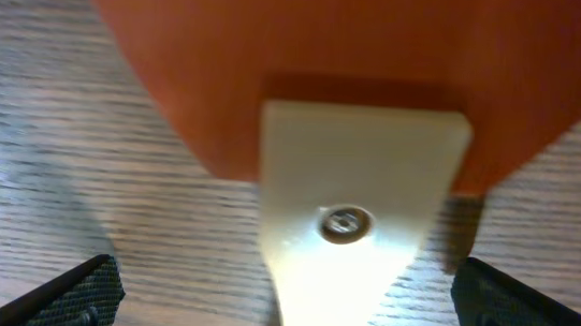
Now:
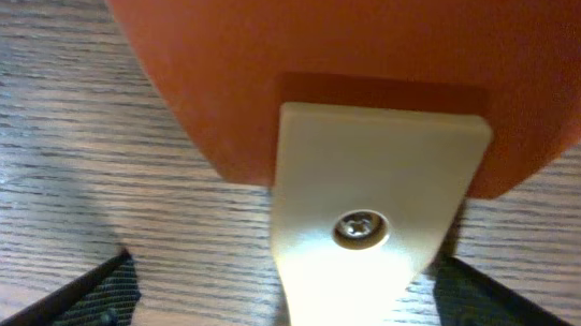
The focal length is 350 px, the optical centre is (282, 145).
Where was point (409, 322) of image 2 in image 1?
[402, 317]
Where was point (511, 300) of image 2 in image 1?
on the gripper
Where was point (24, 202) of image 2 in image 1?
[22, 198]
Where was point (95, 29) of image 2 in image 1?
[86, 30]
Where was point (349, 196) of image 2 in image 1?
[333, 192]
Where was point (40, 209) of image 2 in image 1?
[38, 205]
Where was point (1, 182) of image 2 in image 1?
[0, 179]
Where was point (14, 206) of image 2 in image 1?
[13, 202]
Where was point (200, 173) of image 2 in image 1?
[192, 169]
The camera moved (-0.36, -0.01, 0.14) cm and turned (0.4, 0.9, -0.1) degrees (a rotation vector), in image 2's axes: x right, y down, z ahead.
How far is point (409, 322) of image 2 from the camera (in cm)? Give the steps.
Same point in image 1: (402, 317)
Lens distortion: small
Without the rotation = (402, 317) rotated by (-0.4, -0.9, 0.1) degrees = (396, 319)
Disparity in x = 396 − 409 = -13 px
Pixels from centre = 396 − 282 = 114 px
Depth = (focal length × move right − pixels from centre × move ahead) ÷ disparity = (350 × (-0.36) − 114 × 0.14) ÷ (-13) = (-126 − 15.96) ÷ (-13) = -141.96 ÷ (-13) = 10.9 cm
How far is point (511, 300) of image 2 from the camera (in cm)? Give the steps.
Same point in image 1: it moves with the camera, so can't triangulate
Depth ≈ 6.8 cm
